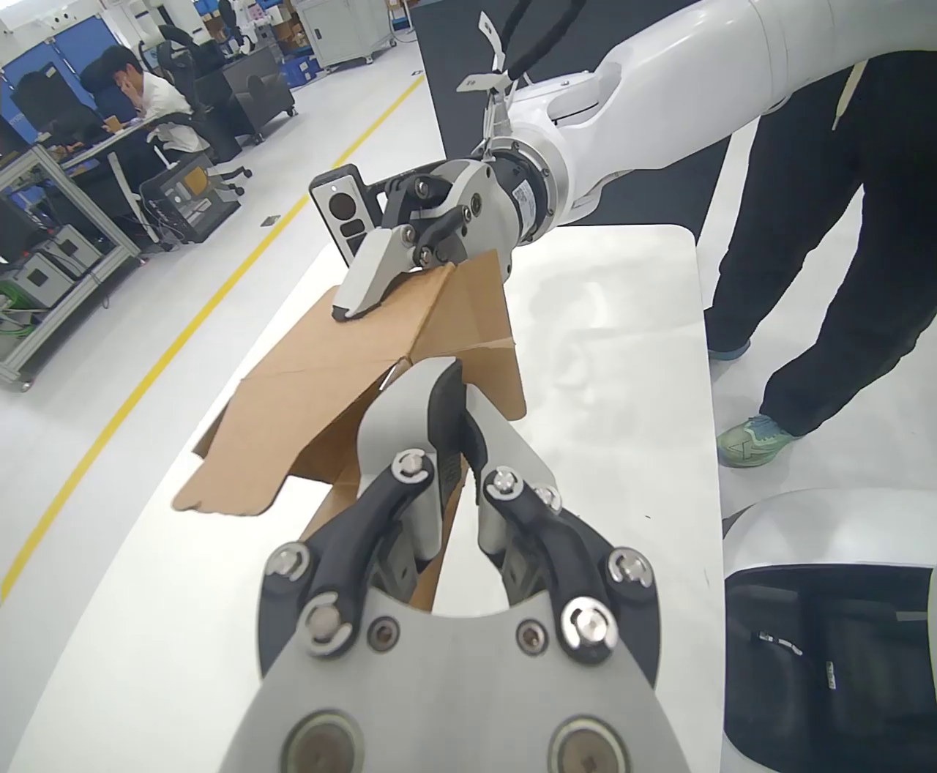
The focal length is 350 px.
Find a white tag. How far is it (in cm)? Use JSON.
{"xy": [522, 194], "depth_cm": 21.1}
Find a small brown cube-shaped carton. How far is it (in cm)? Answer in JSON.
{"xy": [294, 414], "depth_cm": 11.5}
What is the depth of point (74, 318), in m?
2.19
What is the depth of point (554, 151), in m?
0.22
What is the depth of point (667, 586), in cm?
25.1
